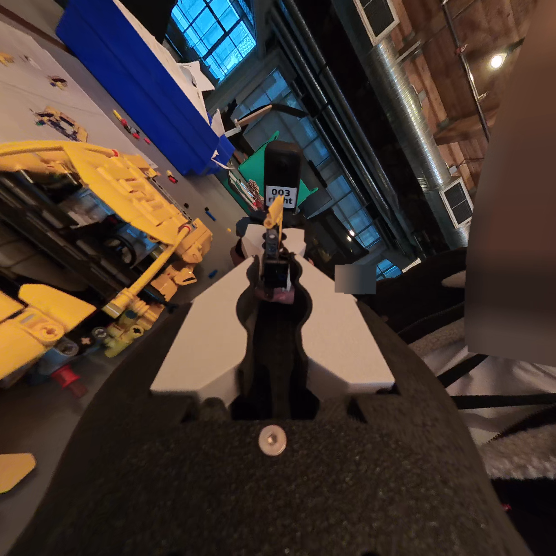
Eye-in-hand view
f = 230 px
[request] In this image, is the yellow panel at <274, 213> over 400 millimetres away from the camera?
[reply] No.
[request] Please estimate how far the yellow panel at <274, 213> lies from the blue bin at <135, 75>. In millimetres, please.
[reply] 436 millimetres.
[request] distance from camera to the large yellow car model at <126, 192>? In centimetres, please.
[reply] 13.4 centimetres.
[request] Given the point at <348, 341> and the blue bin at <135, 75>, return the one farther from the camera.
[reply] The blue bin at <135, 75>.
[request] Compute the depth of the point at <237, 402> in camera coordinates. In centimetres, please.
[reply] 20.0 centimetres.
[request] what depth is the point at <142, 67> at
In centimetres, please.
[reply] 38.1 centimetres.
